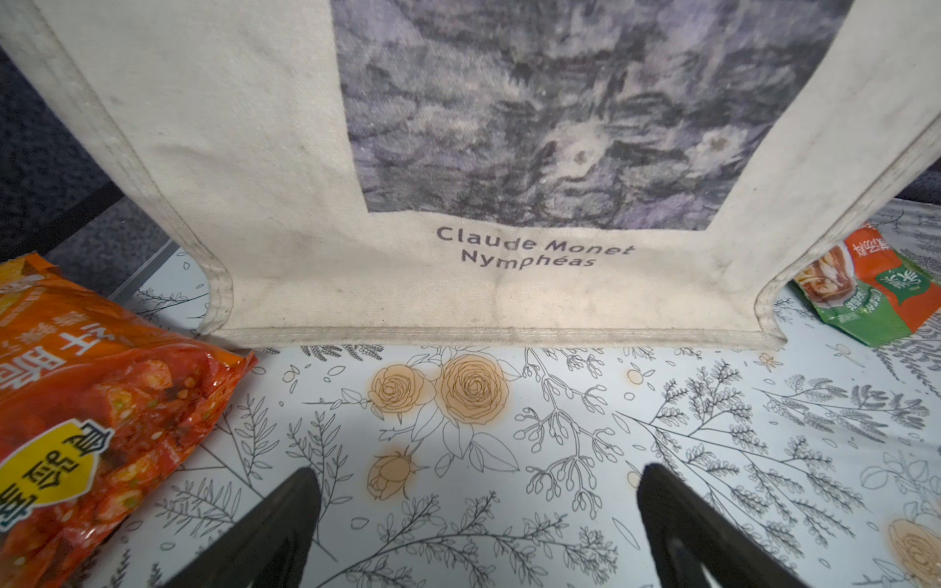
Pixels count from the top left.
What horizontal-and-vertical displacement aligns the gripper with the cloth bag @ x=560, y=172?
0.034 metres right, 0.068 metres up
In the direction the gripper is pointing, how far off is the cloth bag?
~0.078 metres
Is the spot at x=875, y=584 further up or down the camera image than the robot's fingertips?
down
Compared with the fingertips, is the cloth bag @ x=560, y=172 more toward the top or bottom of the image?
top
